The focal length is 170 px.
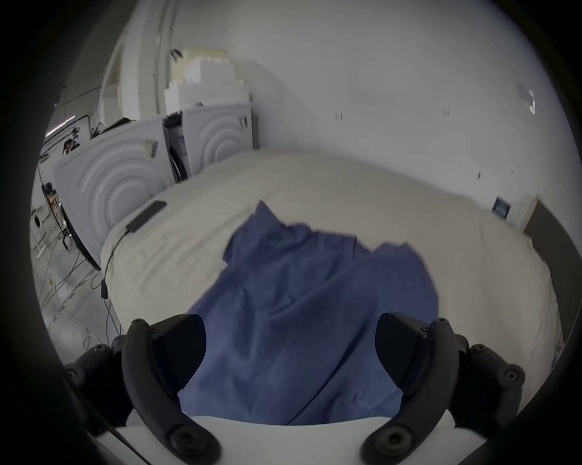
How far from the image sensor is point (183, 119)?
0.61 meters

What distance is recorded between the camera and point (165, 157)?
2.039ft

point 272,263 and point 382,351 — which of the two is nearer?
point 382,351

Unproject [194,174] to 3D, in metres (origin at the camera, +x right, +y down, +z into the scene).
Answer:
(-0.531, -0.321, 0.811)

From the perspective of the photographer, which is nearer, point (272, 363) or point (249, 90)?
point (272, 363)

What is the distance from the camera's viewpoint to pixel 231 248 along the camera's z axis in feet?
1.09

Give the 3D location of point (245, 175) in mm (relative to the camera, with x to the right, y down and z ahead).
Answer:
(-184, -232, 648)

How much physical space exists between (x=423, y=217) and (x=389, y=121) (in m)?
0.69

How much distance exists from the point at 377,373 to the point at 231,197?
0.54 m

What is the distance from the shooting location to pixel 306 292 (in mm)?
249

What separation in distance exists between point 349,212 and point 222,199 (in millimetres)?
378

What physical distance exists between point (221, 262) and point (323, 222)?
0.818ft

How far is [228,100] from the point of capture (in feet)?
2.73

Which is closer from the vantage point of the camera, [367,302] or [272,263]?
[367,302]

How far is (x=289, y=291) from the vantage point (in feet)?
0.84

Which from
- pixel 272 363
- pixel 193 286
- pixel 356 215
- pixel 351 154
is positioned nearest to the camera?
pixel 272 363

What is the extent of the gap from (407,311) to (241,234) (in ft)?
1.11

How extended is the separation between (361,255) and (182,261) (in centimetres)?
36.5

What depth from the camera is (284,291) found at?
0.26 m

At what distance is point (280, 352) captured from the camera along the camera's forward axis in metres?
0.18

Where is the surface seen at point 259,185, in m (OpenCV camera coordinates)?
(-0.112, -0.164, 0.568)

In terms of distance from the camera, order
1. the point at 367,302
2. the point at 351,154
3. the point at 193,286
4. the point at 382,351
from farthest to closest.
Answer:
the point at 351,154 > the point at 193,286 > the point at 367,302 > the point at 382,351

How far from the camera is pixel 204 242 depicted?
354 mm
